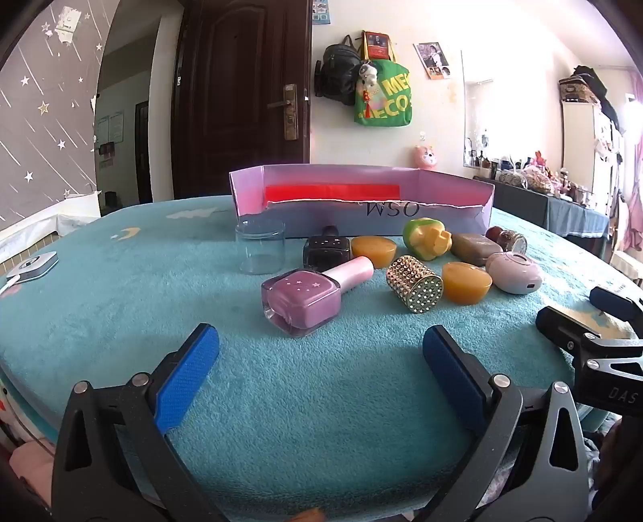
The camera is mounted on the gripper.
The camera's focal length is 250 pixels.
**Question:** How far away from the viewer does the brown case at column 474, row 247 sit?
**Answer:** Roughly 7.5 inches.

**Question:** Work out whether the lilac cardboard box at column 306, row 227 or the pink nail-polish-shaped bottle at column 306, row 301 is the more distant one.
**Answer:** That would be the lilac cardboard box.

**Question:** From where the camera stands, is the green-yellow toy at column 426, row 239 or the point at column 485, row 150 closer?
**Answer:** Looks like the green-yellow toy at column 426, row 239.

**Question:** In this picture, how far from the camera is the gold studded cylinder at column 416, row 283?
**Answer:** Its depth is about 5.1 inches.

